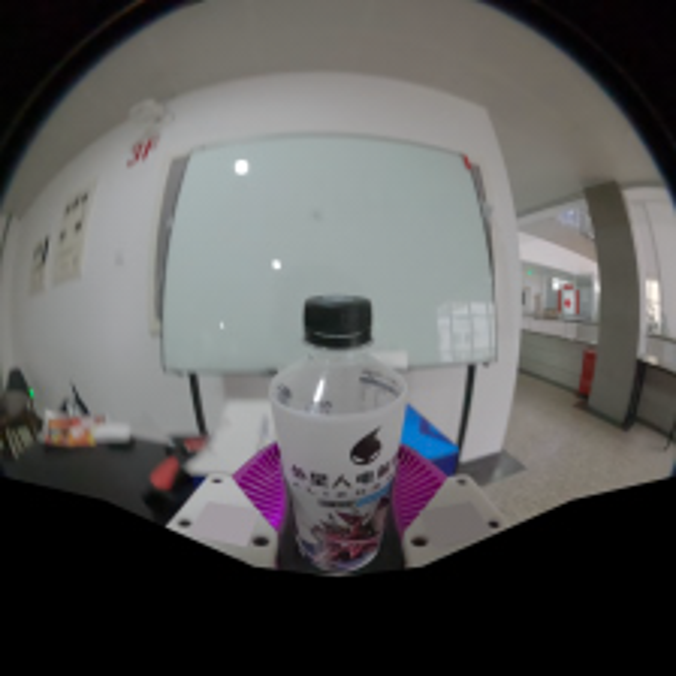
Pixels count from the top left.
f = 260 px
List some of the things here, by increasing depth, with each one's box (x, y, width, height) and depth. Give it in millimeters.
1. blue box: [401, 404, 58, 73], 404 mm
2. whiteboard: [163, 136, 332, 238], 795 mm

